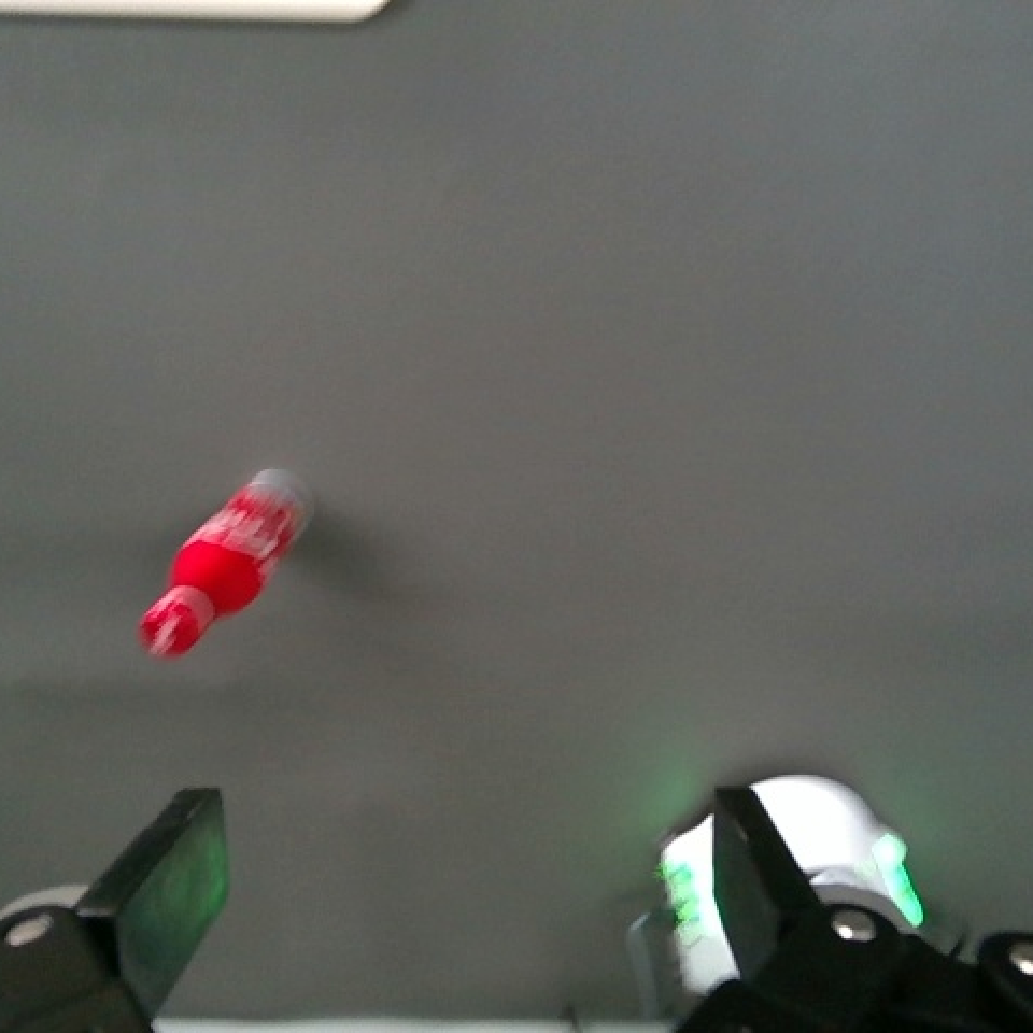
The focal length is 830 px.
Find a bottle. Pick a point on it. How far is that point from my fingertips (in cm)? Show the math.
Where the fingertips would meet: at (459, 802), depth ≈ 15.5 cm
Bottle: at (227, 560), depth ≈ 49.6 cm
Forward = object depth - fingertip depth = 49.6 - 15.5 = 34.1 cm
Right of the fingertips ≈ -16.0 cm
Down from the fingertips ≈ -2.8 cm
Straight-line distance = √(forward² + right² + down²) = √(34.1² + (-16.0)² + (-2.8)²) = 37.8 cm
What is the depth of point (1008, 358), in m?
0.541
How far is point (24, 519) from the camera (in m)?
0.591
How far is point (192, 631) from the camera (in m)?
0.467
